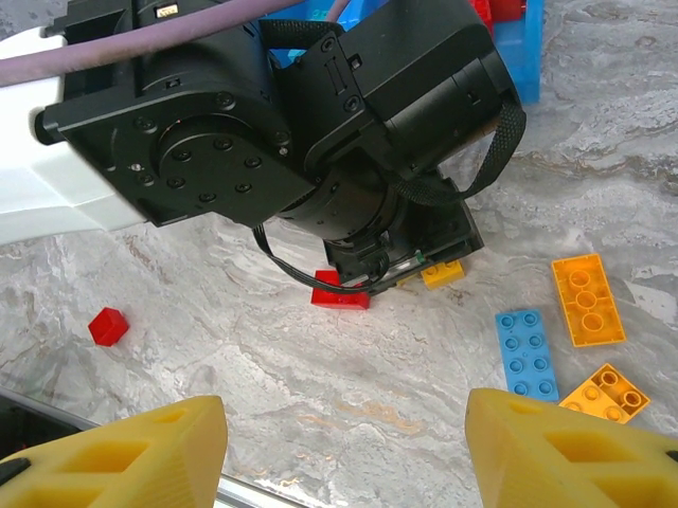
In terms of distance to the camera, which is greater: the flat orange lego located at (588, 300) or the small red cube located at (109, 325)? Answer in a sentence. The small red cube is further away.
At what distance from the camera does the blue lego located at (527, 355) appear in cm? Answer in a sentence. It's about 29.3 centimeters away.
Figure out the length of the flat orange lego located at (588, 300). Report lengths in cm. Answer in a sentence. I'd say 6.3 centimeters.
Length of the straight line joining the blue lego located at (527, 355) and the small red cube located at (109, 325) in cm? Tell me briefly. Around 42.8 centimeters, point to point.
